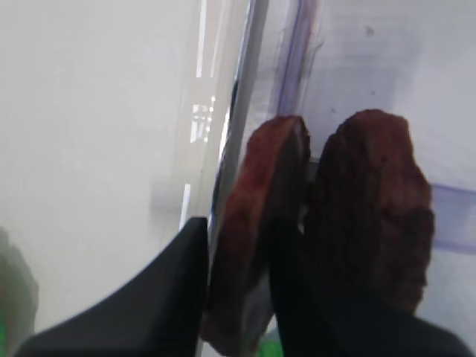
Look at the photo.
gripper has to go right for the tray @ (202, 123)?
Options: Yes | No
No
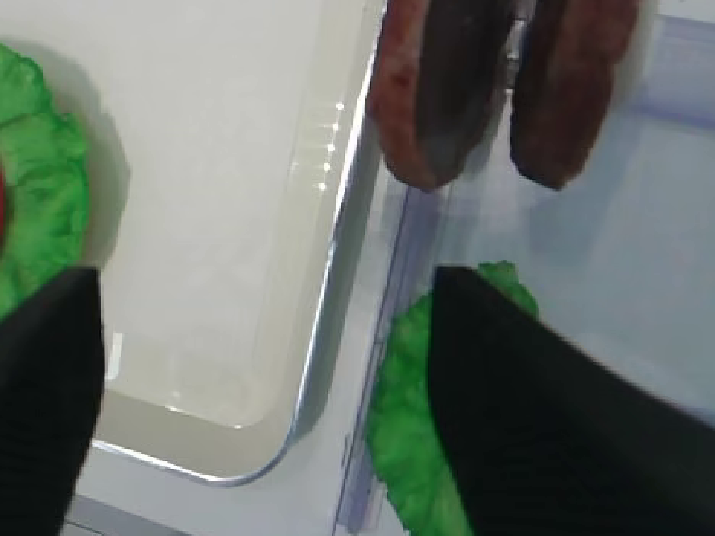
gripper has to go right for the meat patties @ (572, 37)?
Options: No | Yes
Yes
